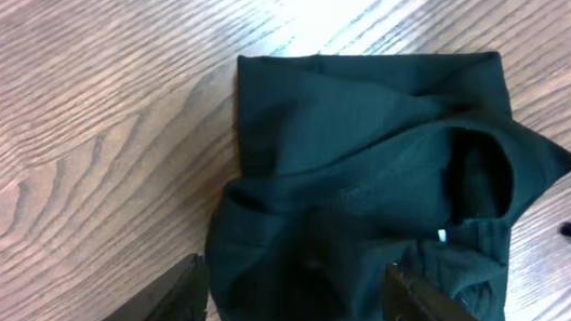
> Please tell me whether the black garment at x=362, y=137 or point x=397, y=87 is farther from the camera.
point x=397, y=87
> What's the additional depth of point x=53, y=40 compared with point x=399, y=102? Answer in cm.
3.1
> Find the distance between point x=90, y=41 and the camera. Answer in cm.
22.3
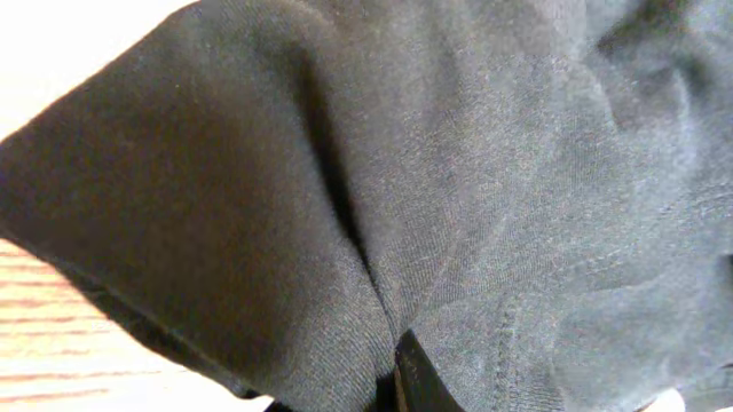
> Find the distance between point x=180, y=136 and the camera. Answer in cm.
10.7
